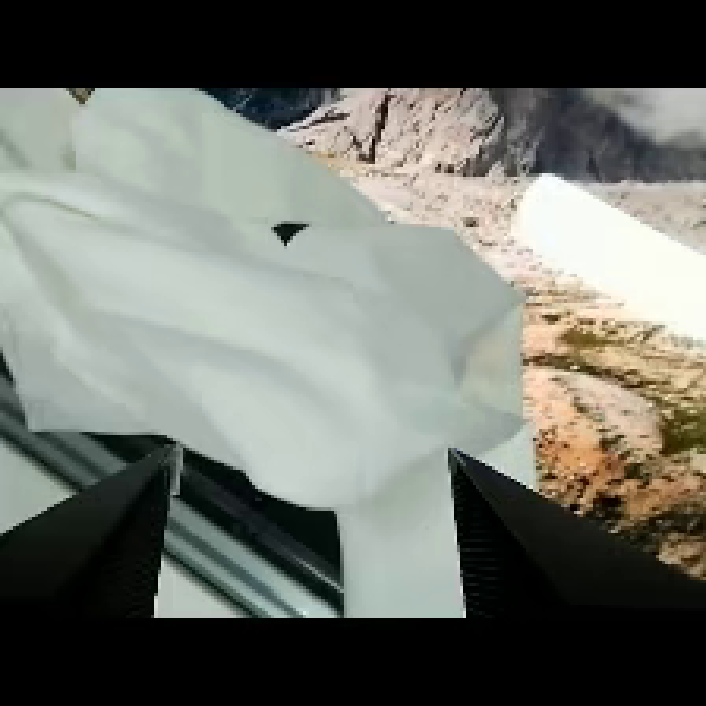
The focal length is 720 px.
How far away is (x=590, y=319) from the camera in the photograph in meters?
0.54

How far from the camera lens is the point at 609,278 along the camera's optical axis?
53.7 cm

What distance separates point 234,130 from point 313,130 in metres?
0.07

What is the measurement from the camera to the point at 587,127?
555 mm

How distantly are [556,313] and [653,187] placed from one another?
0.12 meters

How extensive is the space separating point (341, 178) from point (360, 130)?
0.05 m

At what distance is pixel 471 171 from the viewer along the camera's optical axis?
56.5 centimetres

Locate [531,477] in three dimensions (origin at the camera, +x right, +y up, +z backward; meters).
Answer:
(0.160, -0.062, -0.515)

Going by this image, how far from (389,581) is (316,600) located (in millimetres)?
76

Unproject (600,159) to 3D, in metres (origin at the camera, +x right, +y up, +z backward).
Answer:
(0.224, 0.176, -0.551)

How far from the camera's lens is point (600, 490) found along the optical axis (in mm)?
517

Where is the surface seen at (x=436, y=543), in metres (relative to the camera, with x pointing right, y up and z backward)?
(0.082, -0.096, -0.452)

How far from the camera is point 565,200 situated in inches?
21.67

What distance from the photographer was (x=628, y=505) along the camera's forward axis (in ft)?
1.68

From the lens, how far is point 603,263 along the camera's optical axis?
0.54 m

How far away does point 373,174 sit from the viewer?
58.2 centimetres

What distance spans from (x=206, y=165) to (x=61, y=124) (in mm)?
131

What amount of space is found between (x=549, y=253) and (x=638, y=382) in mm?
115
